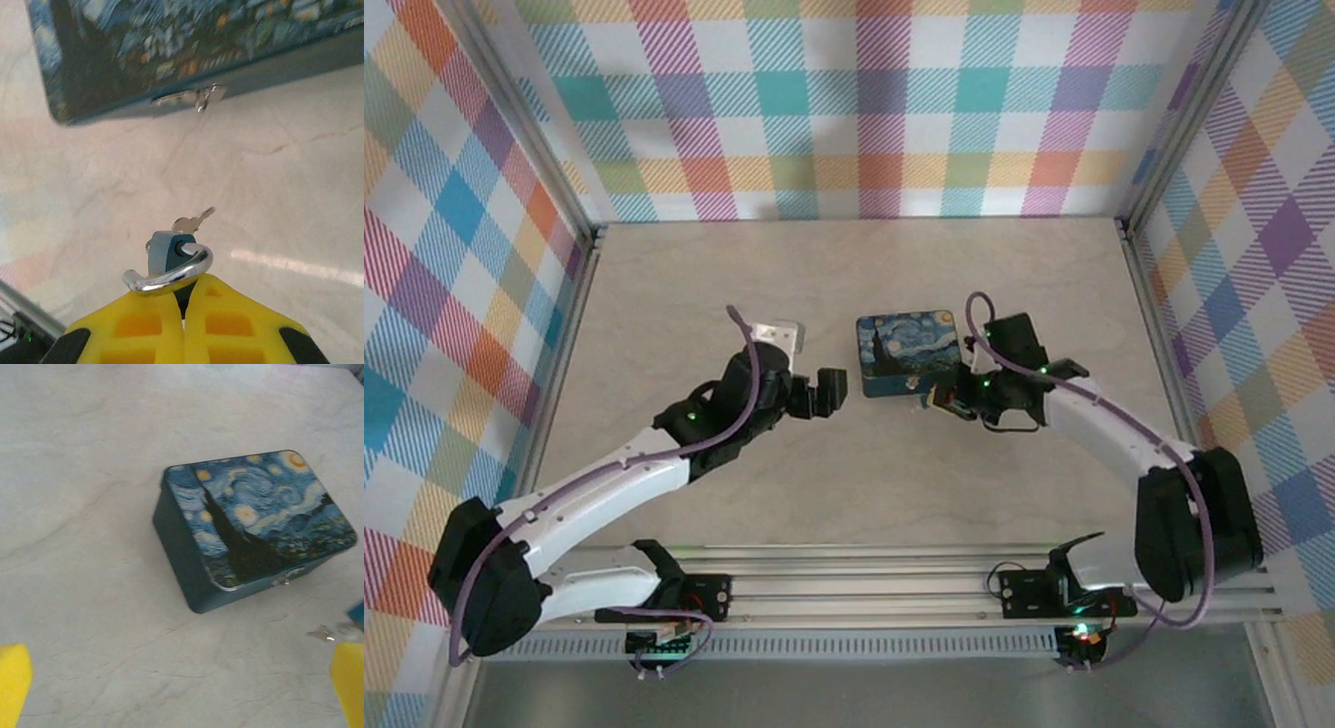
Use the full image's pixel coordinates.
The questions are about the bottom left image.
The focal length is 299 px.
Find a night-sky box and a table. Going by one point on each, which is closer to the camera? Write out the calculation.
Night-sky box: at (251, 527), depth: about 26.7 cm
Table: at (54, 516), depth: about 30.7 cm
Compare the depths: 26.7 < 30.7
Closer: night-sky box
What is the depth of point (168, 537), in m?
0.297
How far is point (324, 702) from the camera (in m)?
0.284
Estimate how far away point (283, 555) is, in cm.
26.1
